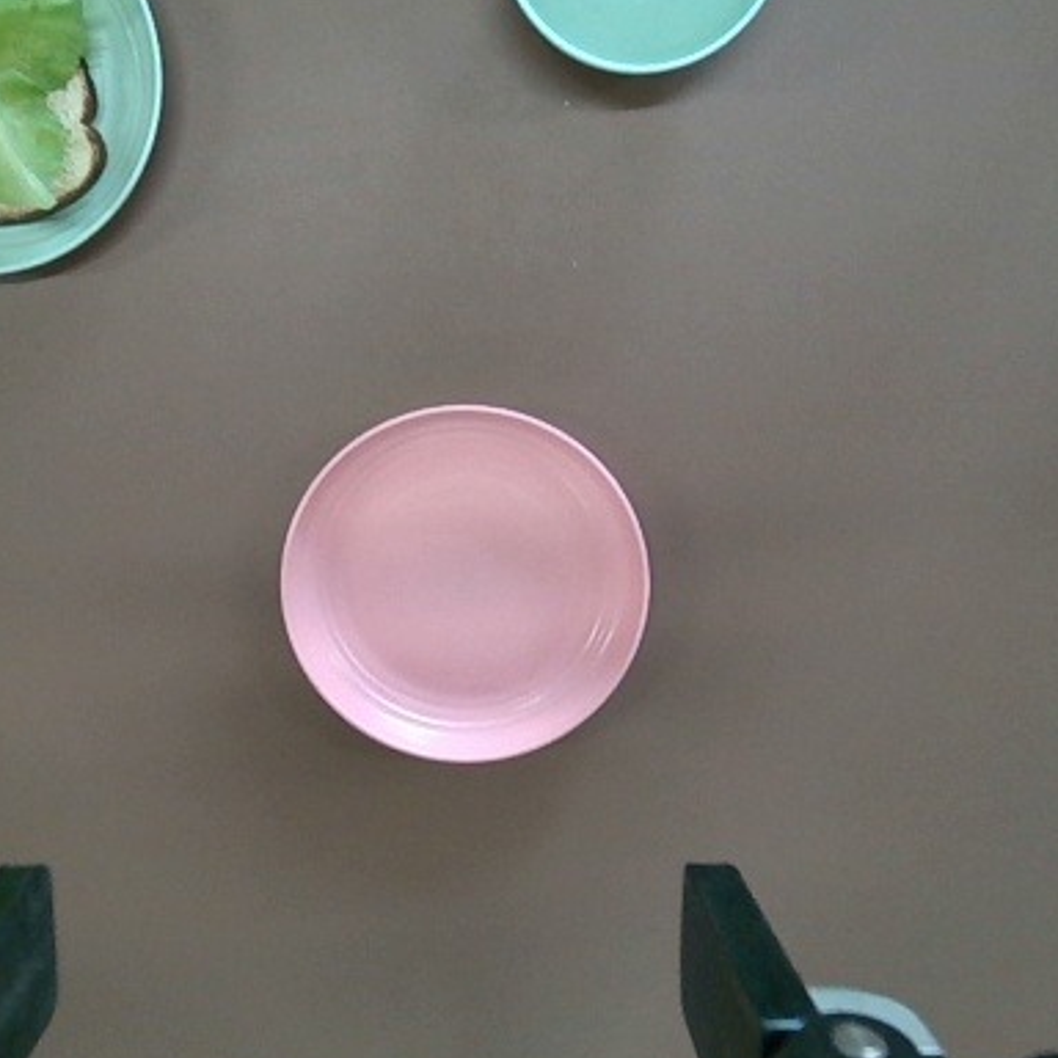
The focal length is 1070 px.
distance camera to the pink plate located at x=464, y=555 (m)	0.594
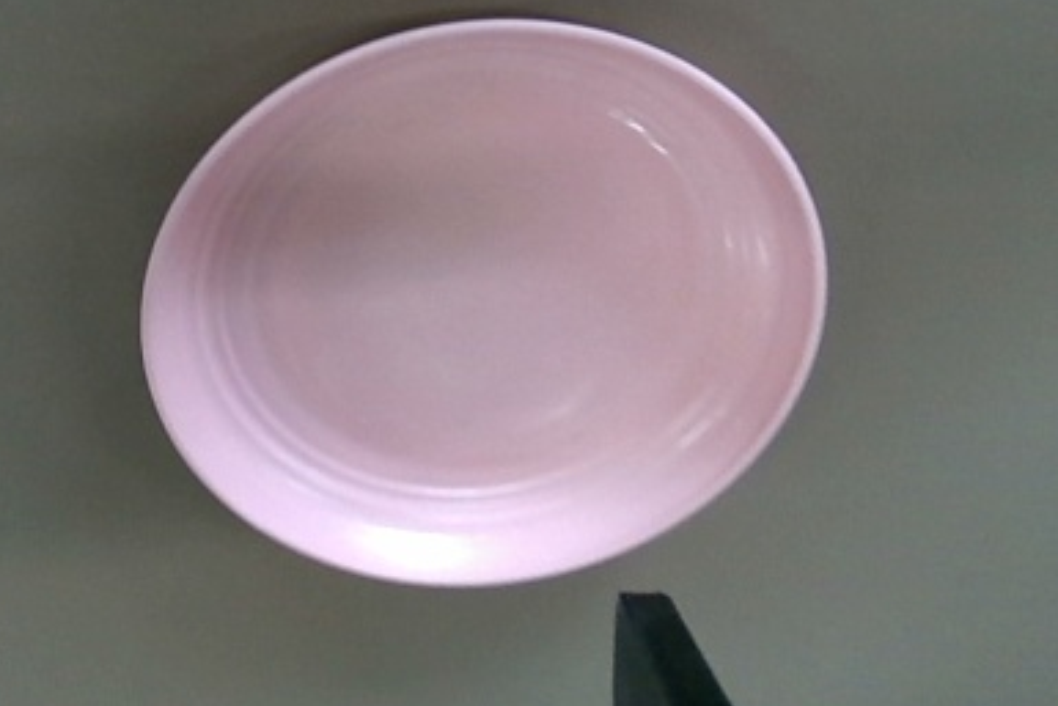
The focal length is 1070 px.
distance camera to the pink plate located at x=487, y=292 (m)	0.329
